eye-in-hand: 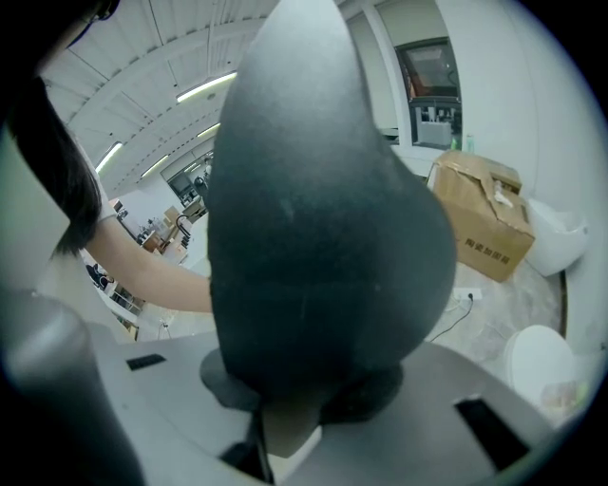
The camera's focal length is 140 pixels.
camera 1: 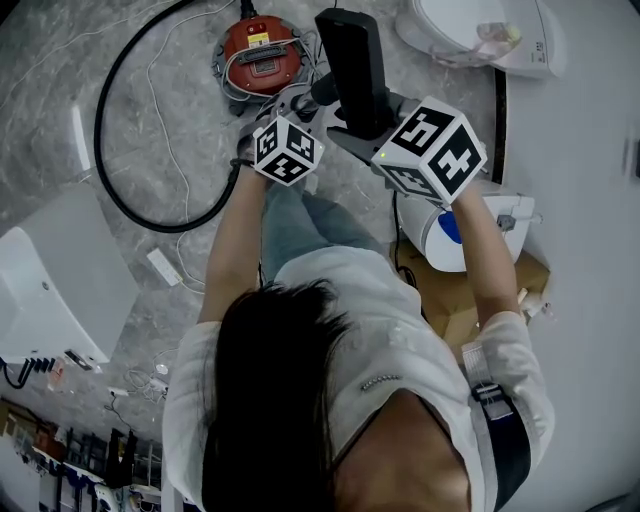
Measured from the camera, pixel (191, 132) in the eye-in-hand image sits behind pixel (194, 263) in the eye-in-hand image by 2.15 m.
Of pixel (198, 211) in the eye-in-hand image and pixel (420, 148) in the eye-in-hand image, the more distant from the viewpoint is pixel (198, 211) in the eye-in-hand image.
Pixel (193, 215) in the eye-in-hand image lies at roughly 2.74 m from the camera.
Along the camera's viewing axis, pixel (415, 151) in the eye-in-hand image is 1.46 m out.
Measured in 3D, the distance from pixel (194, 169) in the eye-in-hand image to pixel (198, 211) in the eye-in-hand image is 2.66 m.
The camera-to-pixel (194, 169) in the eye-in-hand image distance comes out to 3.98 m.
